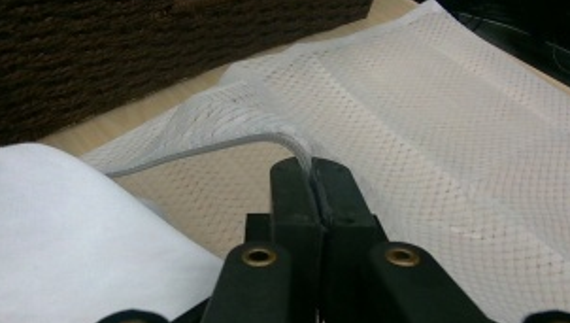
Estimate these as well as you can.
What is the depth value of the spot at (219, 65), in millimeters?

357 mm.

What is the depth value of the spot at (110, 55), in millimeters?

282 mm.

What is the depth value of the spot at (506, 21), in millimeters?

1765 mm.

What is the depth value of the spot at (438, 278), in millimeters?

67 mm.

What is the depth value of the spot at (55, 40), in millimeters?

250 mm.

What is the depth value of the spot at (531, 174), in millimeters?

301 mm.

